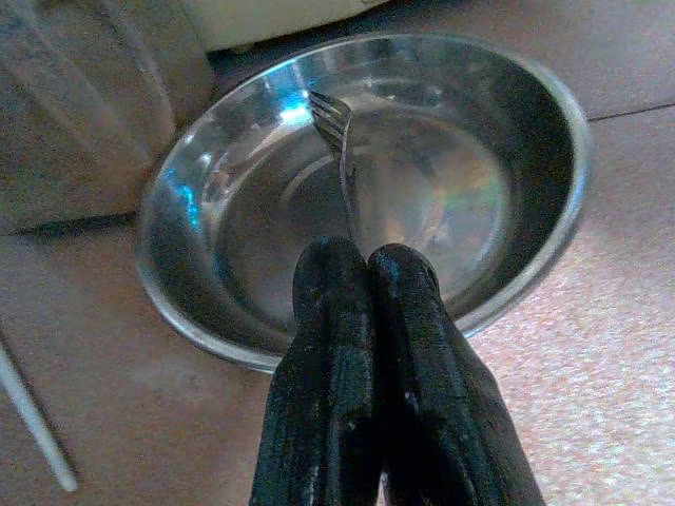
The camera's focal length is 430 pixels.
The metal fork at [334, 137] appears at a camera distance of 205 mm.
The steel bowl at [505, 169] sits 173 mm from the camera.
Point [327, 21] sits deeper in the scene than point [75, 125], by 74 mm.
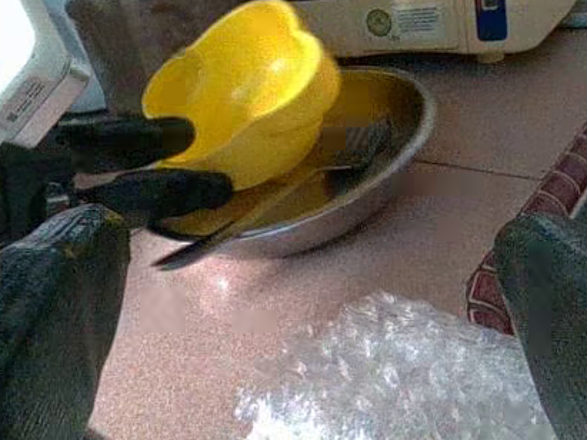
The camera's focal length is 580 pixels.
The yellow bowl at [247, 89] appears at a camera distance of 330 mm.
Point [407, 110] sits 302 mm from the camera.
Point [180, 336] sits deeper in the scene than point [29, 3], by 66 mm.
